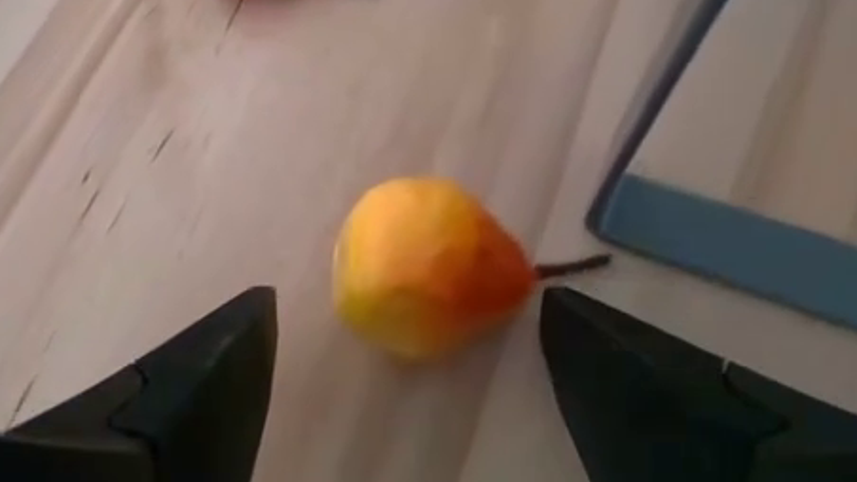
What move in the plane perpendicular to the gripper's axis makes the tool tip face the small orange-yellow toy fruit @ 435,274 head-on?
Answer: Right 0.1 in / up 0.5 in.
